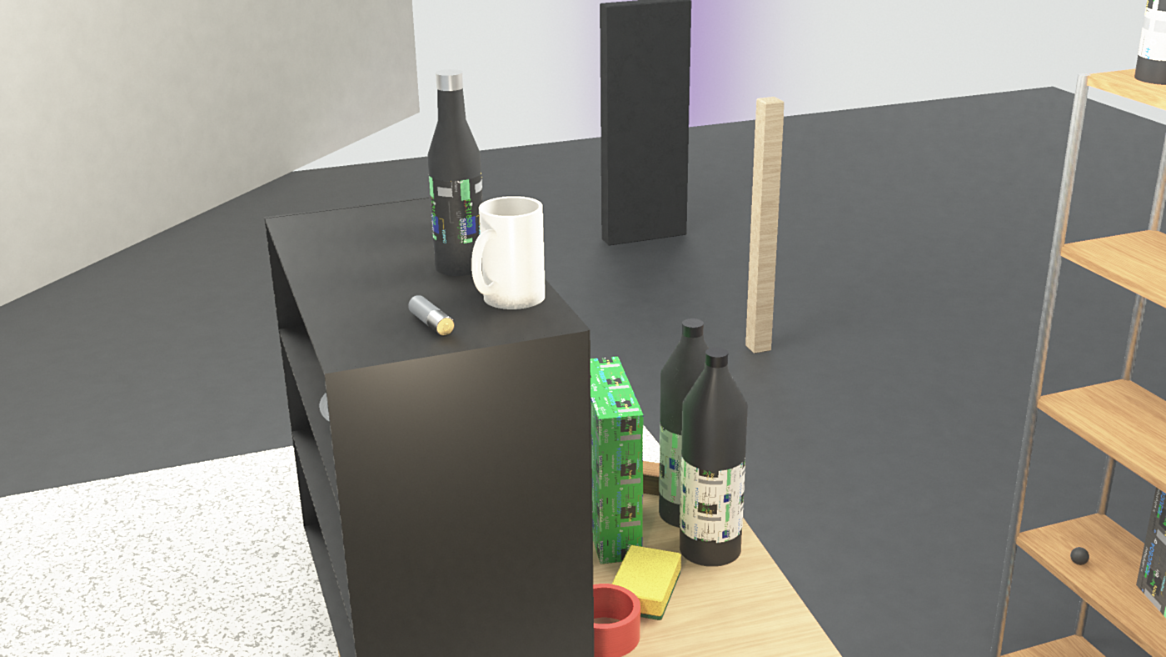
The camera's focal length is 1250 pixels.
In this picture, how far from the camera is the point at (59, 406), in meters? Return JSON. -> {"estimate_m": 3.84}
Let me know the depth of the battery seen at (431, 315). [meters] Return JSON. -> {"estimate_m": 1.31}
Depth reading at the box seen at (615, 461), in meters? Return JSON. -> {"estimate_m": 1.69}
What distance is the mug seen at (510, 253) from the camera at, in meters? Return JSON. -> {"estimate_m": 1.34}
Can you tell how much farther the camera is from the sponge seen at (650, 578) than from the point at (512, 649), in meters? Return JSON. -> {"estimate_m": 0.23}
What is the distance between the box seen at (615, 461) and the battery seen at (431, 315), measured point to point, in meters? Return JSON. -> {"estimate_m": 0.48}
